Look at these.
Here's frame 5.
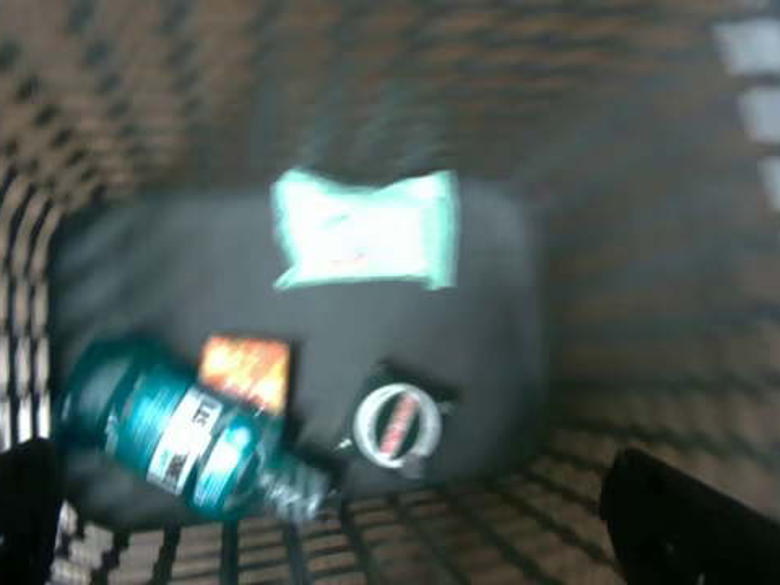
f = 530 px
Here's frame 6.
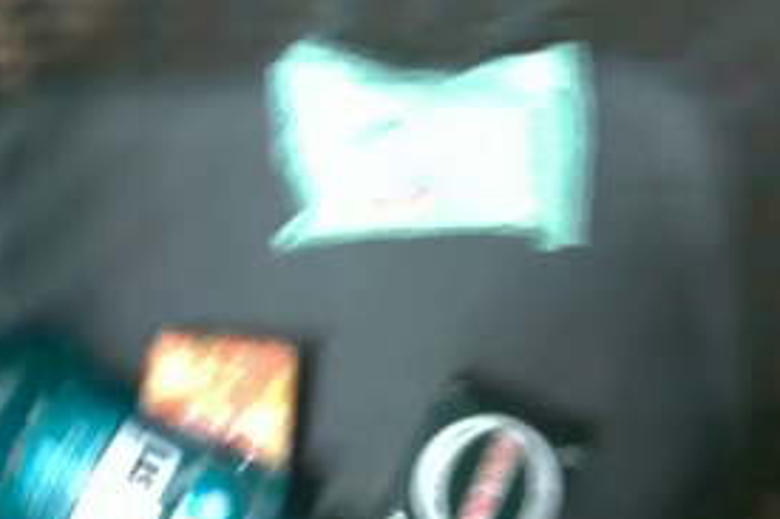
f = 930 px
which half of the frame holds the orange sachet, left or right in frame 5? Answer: left
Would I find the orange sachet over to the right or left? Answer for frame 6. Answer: left
